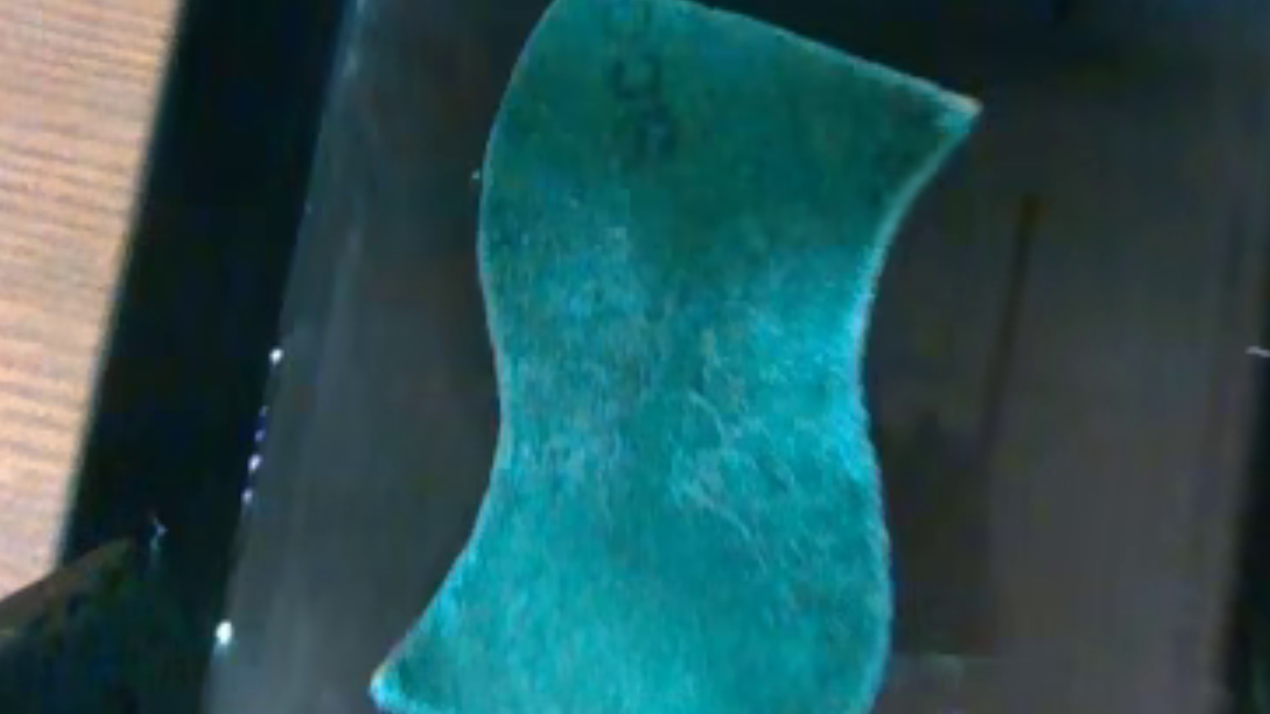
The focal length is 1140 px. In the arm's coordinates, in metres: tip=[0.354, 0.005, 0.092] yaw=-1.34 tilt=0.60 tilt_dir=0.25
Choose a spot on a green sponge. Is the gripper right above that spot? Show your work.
Green sponge: at (648, 638)
Spot straight below the gripper: (721, 500)
Gap right in the picture ≈ -0.010 m
Gap up in the picture ≈ -0.020 m
Picture right, in the arm's axes = (cos(yaw), sin(yaw)) = (cos(-1.34), sin(-1.34)) = (0.229, -0.973)
Picture up, in the arm's axes = (-sin(yaw), cos(yaw)) = (0.973, 0.229)
Move = gap right · picture right + gap up · picture up = -0.010 · (0.229, -0.973) + (-0.020) · (0.973, 0.229) = (-0.022, 0.005) m
New position = tip + move = (0.354, 0.005) + (-0.022, 0.005) = (0.332, 0.010) m
Distance to move = √((-0.022)² + 0.005²) = 0.023 m
Lined up (within 0.02 m)? 0.023 ≥ 0.02, so no
